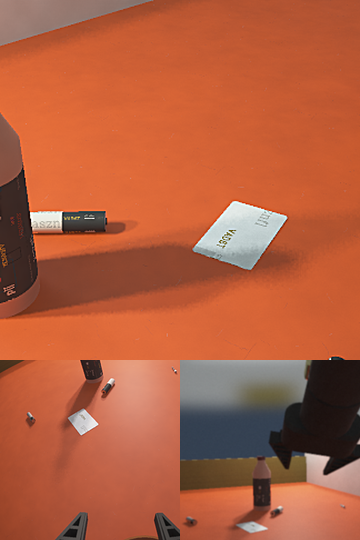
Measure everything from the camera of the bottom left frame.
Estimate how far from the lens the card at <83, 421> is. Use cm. I'd estimate 45.4cm.
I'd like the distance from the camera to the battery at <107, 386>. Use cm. 49.2cm from the camera.
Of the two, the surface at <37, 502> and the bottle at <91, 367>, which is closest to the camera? It's the surface at <37, 502>.
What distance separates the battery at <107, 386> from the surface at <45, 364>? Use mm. The distance is about 457mm.
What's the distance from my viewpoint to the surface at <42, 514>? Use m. Approximately 0.338m.
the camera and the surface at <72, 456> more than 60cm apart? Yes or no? No.
